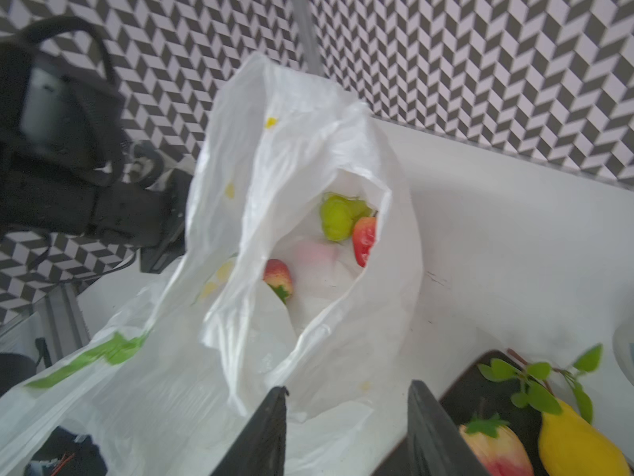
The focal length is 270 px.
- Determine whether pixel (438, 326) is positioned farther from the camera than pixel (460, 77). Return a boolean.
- False
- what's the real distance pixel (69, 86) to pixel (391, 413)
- The Euclidean distance from pixel (69, 86) to pixel (391, 413) measures 384 millimetres.
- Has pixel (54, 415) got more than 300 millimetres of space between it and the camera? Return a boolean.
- False
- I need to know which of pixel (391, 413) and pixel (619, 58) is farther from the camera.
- Measured from the camera, the farther of pixel (391, 413) and pixel (619, 58) is pixel (619, 58).
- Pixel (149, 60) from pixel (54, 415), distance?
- The vector from pixel (149, 60) to pixel (54, 415) has a length of 555 millimetres.
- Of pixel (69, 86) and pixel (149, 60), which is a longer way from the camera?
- Of pixel (69, 86) and pixel (149, 60), the camera is farther from pixel (149, 60).
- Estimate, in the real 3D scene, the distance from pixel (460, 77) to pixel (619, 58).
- The real-world distance between pixel (460, 77) and pixel (619, 58) is approximately 194 millimetres.
